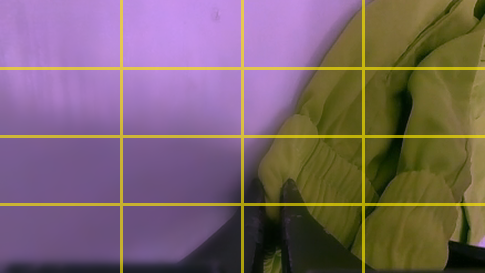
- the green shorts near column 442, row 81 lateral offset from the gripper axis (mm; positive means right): +77
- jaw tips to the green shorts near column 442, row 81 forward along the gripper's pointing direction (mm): 56
